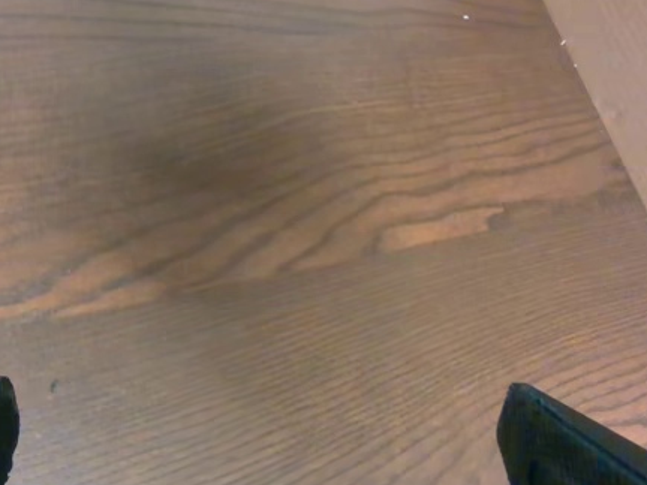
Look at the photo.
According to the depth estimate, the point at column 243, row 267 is 319 millimetres from the camera.
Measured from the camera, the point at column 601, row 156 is 483 millimetres away.
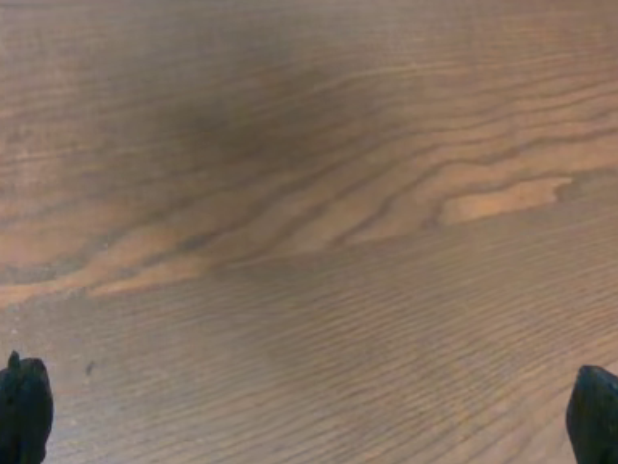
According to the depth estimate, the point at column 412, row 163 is 361 millimetres from the camera.
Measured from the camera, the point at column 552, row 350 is 347 millimetres away.
